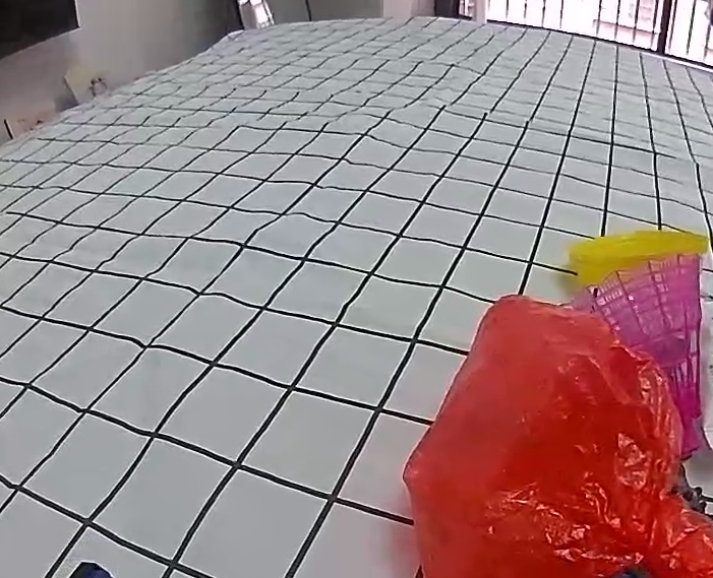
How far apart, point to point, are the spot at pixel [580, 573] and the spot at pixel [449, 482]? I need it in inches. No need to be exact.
2 in
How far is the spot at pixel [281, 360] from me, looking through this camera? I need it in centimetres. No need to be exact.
28 cm
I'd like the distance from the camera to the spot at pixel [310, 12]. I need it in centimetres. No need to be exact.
228 cm
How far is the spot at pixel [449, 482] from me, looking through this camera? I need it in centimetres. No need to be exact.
17 cm
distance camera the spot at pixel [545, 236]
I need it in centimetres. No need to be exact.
37 cm
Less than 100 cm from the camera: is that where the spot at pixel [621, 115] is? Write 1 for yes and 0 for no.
1
